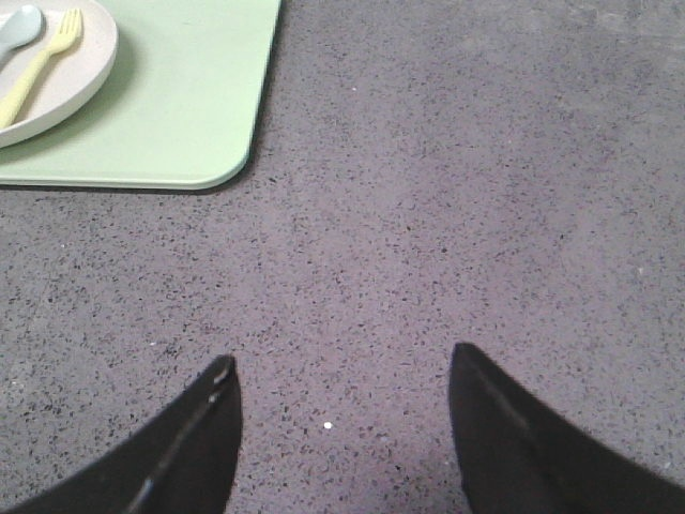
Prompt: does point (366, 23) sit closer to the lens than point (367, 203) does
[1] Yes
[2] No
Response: [2] No

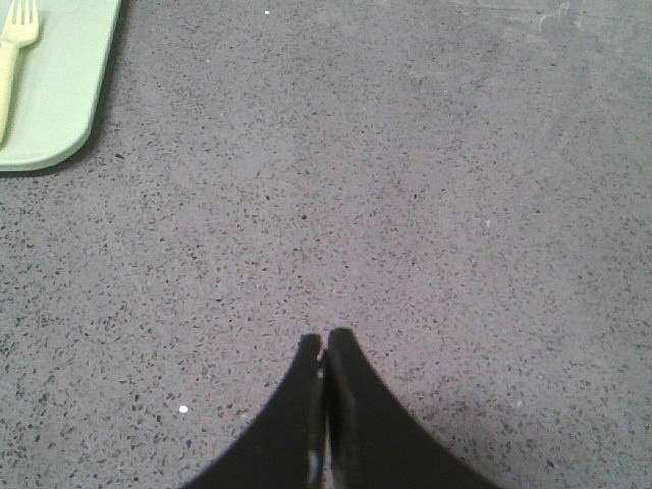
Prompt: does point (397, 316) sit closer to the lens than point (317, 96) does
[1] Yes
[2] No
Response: [1] Yes

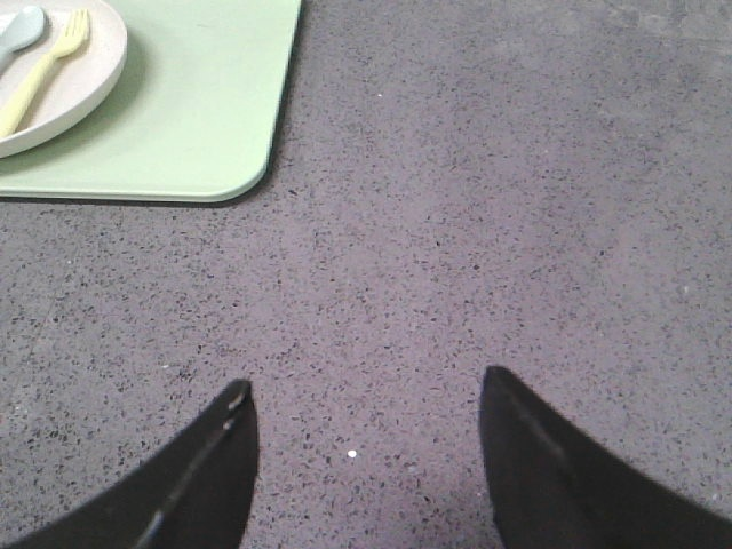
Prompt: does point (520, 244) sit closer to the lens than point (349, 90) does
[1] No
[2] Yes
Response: [2] Yes

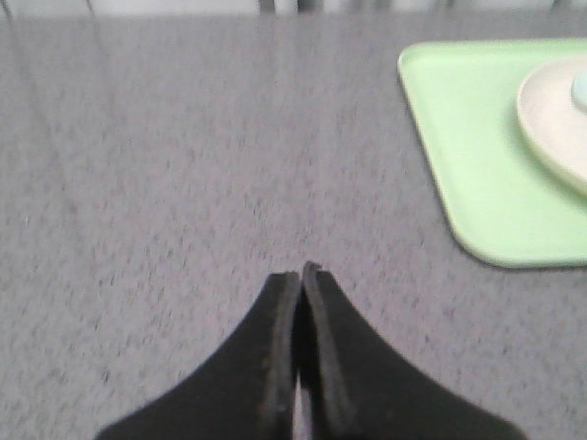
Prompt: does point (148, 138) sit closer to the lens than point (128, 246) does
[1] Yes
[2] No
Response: [2] No

